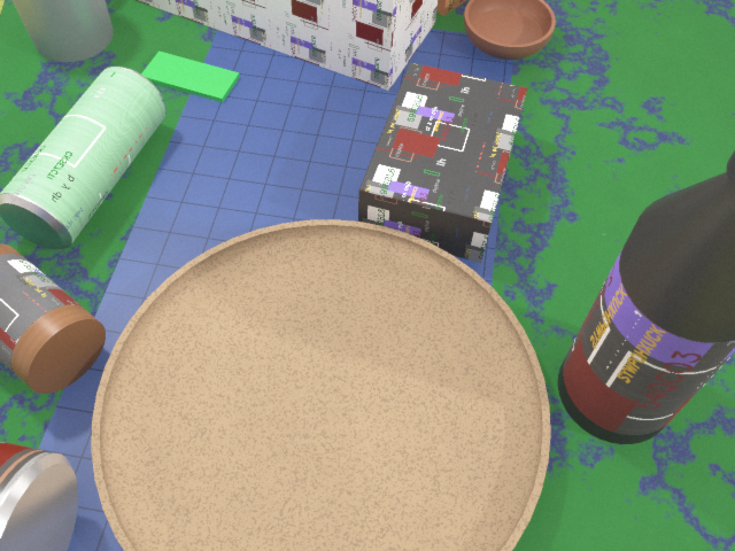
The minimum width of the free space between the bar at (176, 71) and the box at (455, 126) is 13.7 centimeters.
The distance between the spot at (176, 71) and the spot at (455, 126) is 23.8 centimeters.
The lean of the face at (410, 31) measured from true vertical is 0°.
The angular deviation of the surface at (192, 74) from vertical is 90°.
